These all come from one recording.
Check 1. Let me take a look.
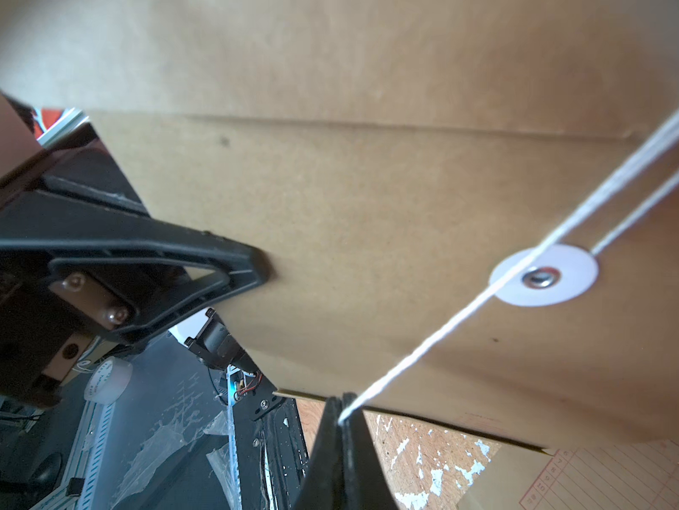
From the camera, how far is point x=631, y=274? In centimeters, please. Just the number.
7.1
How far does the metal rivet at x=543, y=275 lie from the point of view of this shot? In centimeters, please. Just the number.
7.5
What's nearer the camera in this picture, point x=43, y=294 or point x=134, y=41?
point x=134, y=41
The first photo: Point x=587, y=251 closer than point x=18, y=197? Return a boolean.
True
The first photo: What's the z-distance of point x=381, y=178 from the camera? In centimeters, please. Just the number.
6.1
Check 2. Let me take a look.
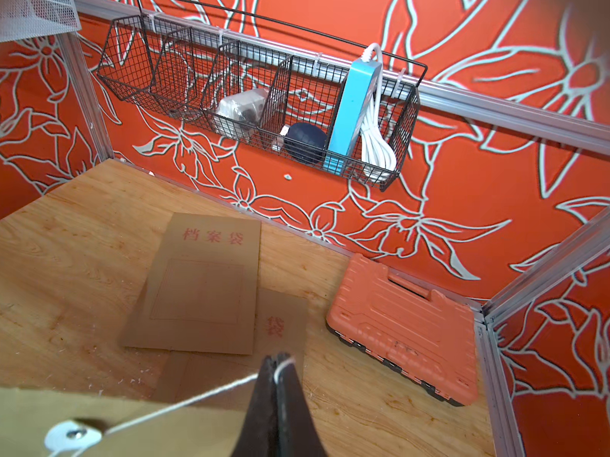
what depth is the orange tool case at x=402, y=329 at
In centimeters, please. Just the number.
51.6
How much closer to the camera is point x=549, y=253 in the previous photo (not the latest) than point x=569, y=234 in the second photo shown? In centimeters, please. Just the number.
47.6
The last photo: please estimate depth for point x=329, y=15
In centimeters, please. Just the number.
43.0
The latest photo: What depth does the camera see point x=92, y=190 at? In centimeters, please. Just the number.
65.2
